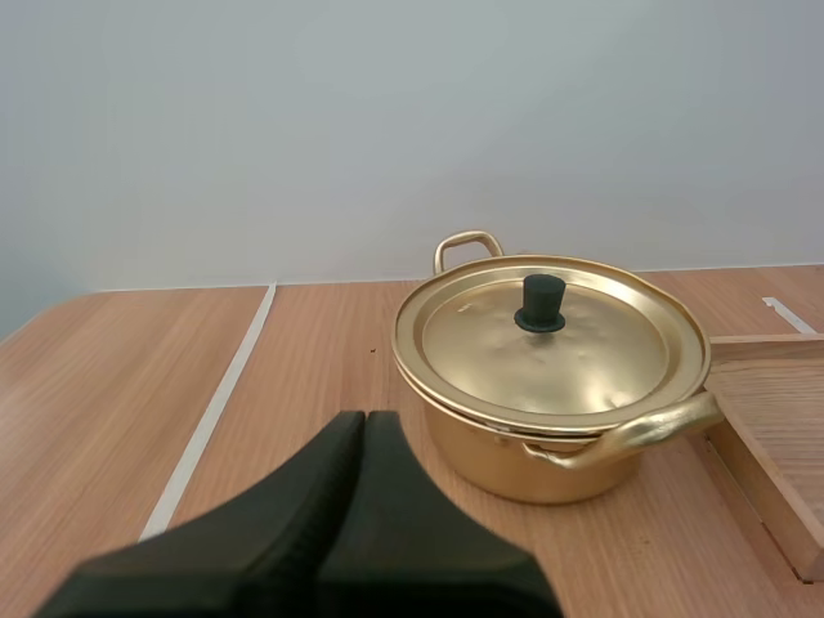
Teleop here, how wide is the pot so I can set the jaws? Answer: About 6.3 inches
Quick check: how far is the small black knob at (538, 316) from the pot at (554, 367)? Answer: About 1.3 inches
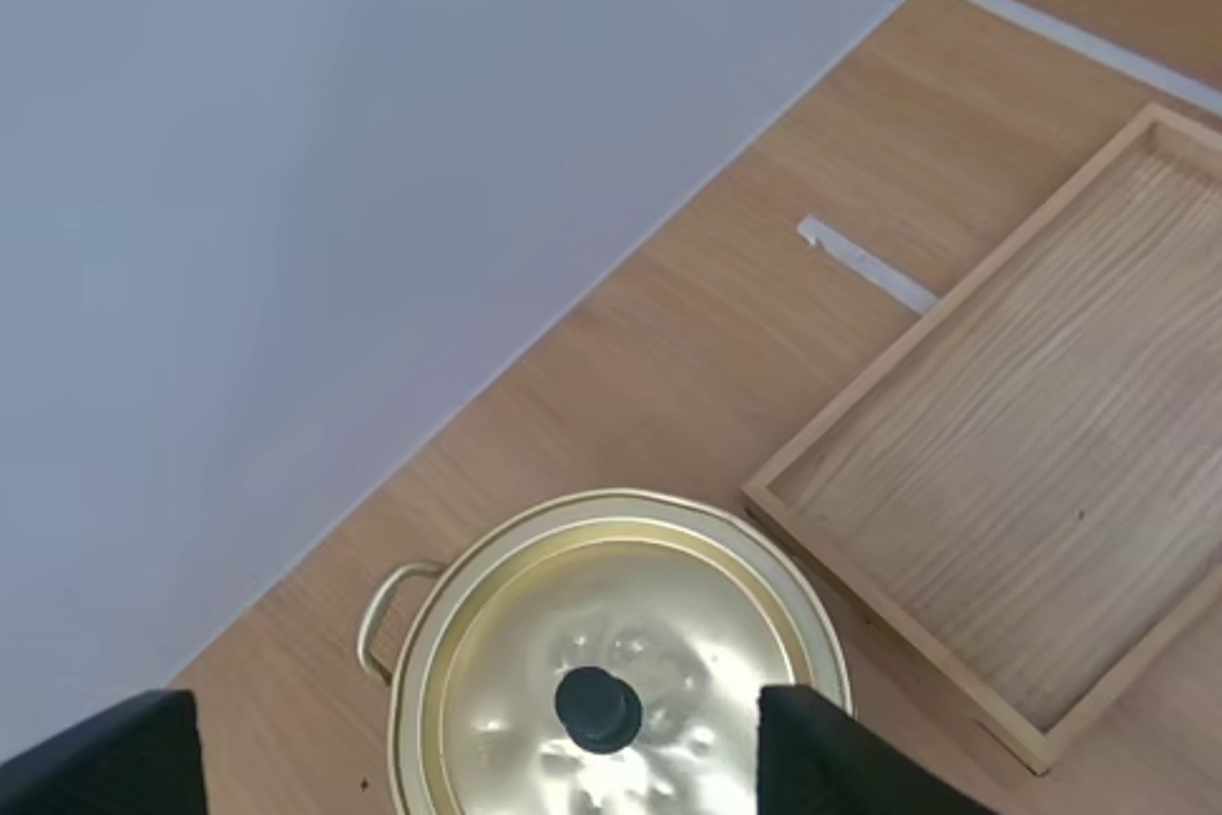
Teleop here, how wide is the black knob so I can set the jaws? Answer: About 1.1 inches
